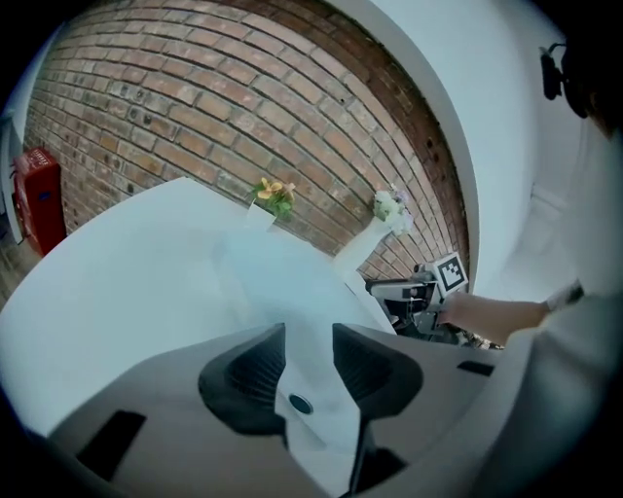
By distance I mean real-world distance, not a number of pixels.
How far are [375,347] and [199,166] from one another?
0.546 m

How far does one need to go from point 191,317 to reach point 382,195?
547 millimetres

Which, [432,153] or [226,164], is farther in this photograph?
[432,153]

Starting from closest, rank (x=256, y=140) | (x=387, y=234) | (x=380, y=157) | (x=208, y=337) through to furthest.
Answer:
(x=208, y=337) → (x=256, y=140) → (x=380, y=157) → (x=387, y=234)

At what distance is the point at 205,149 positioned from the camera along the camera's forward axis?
32.1cm

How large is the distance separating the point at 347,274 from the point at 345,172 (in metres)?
0.367

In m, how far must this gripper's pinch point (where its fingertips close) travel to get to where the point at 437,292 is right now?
0.248

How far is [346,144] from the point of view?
15.54 inches

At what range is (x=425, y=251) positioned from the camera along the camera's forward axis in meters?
0.771

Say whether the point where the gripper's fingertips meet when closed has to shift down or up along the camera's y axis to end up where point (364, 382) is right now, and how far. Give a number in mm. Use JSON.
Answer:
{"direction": "down", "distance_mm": 20}

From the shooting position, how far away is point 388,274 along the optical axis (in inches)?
31.67

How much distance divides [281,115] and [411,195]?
572mm

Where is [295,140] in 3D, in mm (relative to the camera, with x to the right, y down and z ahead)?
(-45, -316, 366)

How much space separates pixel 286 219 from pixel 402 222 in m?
0.382

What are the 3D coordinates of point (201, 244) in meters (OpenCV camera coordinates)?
(-0.193, -0.009, 0.224)

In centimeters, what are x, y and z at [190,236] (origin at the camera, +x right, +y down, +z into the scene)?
(-21.3, -2.3, 21.8)

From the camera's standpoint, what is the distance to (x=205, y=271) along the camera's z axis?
195 mm

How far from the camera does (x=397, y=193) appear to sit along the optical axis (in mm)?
443

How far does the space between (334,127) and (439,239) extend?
2.877 feet

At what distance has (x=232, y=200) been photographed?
1.381 ft

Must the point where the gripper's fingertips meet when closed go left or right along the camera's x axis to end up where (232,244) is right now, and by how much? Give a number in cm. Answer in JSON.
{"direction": "left", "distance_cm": 16.8}

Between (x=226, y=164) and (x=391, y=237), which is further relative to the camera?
(x=391, y=237)

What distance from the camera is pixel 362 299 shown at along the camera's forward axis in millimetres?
512

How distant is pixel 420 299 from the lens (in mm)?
237

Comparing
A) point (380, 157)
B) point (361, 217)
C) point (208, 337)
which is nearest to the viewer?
point (208, 337)

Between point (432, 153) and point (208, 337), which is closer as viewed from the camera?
point (208, 337)

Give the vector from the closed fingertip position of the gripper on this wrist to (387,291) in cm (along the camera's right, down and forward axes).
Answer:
(13.7, 2.5, 14.4)
